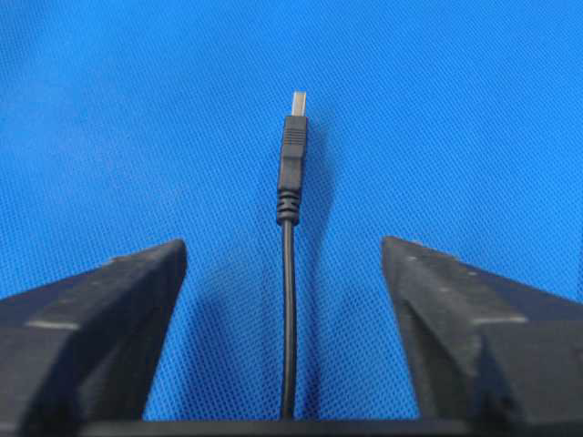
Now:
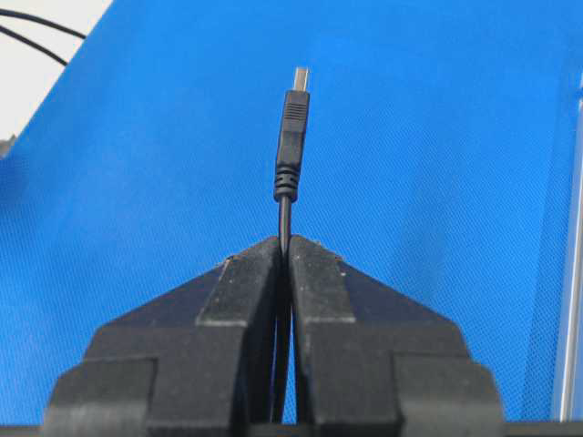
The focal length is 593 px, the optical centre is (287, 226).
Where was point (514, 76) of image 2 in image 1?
out of view
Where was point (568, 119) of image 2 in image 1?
out of view
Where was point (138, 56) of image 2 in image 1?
out of view
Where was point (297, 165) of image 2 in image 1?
moved
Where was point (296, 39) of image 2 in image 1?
out of view
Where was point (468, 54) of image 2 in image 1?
out of view
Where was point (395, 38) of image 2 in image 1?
out of view
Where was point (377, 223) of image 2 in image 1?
[376, 146]
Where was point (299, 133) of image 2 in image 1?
moved
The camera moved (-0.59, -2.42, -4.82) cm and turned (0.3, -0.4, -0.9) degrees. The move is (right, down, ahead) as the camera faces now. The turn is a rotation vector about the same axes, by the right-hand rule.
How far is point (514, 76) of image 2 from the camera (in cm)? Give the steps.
Same point in image 1: out of view, so can't triangulate
Estimated depth ≈ 28.4 cm
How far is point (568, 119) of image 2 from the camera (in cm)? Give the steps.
Same point in image 1: out of view, so can't triangulate
Estimated depth ≈ 27.2 cm
